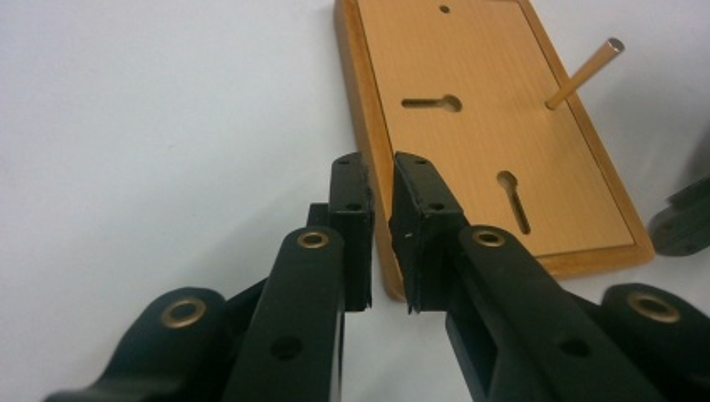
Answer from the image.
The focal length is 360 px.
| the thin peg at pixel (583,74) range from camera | 16.9 centimetres |
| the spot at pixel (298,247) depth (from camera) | 7.3 centimetres |
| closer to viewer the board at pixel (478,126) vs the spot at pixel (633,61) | the board at pixel (478,126) |
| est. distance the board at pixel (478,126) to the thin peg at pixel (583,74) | 5.4 centimetres |
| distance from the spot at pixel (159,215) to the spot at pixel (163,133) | 4.0 centimetres |
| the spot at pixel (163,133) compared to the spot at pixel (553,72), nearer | the spot at pixel (163,133) |
